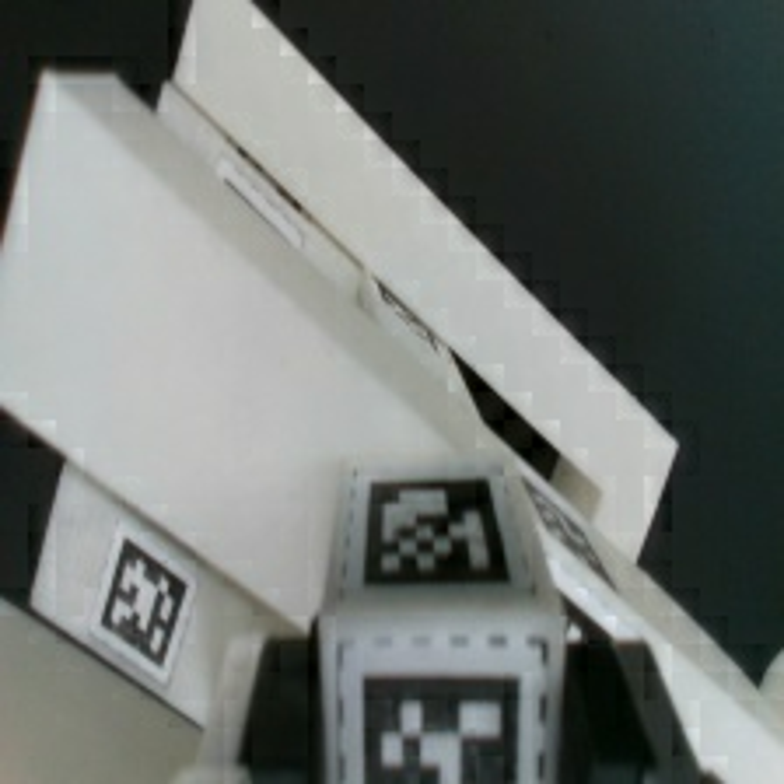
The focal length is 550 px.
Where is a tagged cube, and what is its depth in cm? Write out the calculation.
Position in the image: (442, 624)
Opposite edges: (320, 624), (561, 624)
Size in the image = 561 - 320 = 241 px
Actual size ~ 3.0 cm
Distance from the camera = focal length * actual size / size in the image = 550 * 3.0 / 241 = 6.8 cm
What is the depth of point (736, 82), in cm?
20.3
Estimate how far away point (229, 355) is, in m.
0.10
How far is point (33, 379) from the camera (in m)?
0.09
